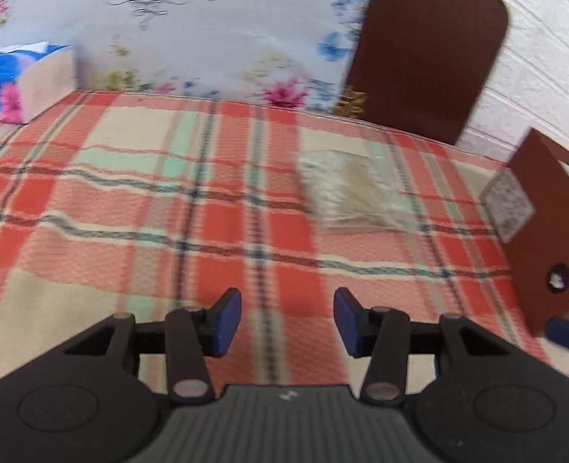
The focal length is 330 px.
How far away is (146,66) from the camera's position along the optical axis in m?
0.32

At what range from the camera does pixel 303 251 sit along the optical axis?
21.8 centimetres

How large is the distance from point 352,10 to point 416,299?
305mm

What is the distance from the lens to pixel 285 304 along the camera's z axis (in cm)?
18.7

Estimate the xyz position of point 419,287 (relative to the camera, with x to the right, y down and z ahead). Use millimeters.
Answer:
(99, 42, 223)

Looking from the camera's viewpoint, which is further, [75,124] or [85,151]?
[75,124]

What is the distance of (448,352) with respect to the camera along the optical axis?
73 millimetres

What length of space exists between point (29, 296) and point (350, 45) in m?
0.38

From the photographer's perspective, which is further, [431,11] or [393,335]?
[431,11]

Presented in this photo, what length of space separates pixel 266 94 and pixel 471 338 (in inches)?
13.85

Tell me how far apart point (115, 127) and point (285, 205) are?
17.6cm

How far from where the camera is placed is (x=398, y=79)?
1.176 ft

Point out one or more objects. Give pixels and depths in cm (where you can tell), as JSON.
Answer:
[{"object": "flowered headboard cover", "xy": [191, 24], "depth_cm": 29.1}, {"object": "brown open drawer", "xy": [556, 237], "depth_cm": 20.6}, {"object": "plaid bedcover", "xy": [142, 215], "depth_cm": 20.3}, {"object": "blue tissue box", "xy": [11, 80]}]

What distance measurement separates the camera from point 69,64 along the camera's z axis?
272mm

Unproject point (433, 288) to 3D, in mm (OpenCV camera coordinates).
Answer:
(113, 44, 225)

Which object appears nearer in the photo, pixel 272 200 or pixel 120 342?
pixel 120 342

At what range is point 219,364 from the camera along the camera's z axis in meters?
0.15

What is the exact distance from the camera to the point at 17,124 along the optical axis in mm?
233
